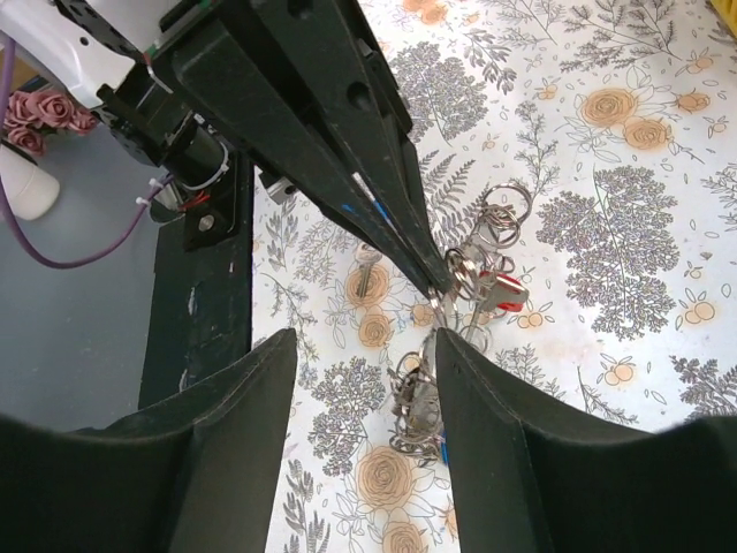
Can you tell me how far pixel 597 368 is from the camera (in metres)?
0.277

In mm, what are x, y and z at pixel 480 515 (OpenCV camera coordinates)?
(22, 46, 88)

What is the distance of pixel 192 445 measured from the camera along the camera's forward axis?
0.063 metres

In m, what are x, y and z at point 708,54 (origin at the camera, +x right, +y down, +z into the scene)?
(0.257, -0.171, 0.339)

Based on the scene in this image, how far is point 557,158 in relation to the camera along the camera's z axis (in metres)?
0.352

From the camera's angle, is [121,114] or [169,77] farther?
[121,114]

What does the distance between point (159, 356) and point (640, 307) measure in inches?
16.02

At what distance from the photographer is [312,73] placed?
0.147 m

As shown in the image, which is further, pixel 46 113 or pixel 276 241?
pixel 46 113

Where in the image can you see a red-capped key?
[503,288]

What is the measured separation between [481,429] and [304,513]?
0.268m

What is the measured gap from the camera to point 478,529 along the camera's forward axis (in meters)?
0.090

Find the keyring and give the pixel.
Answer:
(418,402)

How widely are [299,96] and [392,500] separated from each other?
24.9 centimetres

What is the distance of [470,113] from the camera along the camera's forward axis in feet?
1.343

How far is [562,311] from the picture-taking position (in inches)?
11.83

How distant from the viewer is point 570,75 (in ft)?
1.257

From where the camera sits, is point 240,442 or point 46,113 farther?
point 46,113

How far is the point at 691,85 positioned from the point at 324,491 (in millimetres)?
398
